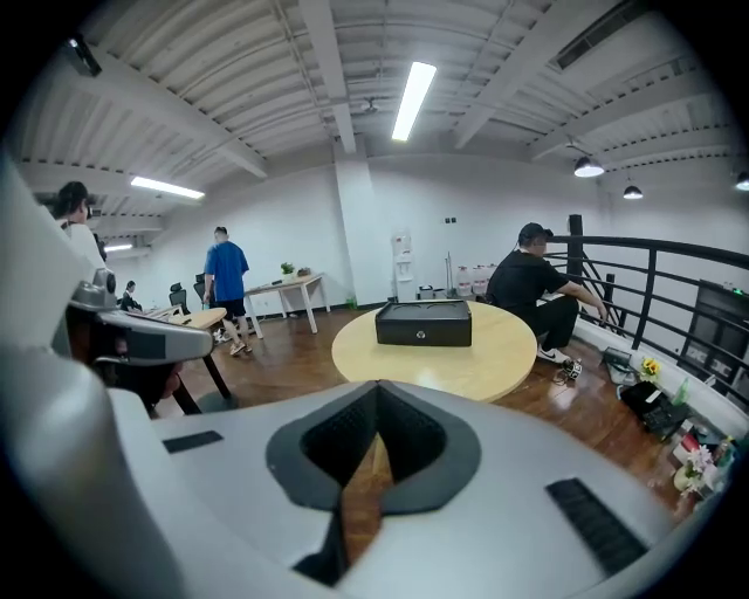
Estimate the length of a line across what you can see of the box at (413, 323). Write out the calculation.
True span ≈ 23.6 cm
Opposite edges: (375, 323), (472, 323)
Apparent span = 472 - 375 = 97 px
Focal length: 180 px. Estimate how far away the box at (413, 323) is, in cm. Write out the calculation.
Distance from the camera = focal length × true span / apparent span = 180 × 23.6 / 97 = 43.8 cm
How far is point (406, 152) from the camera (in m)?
2.51
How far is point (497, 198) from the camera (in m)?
2.66
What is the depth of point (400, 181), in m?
2.66
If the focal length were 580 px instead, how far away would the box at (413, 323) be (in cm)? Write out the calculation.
Distance from the camera = focal length × true span / apparent span = 580 × 23.6 / 97 = 141.1 cm
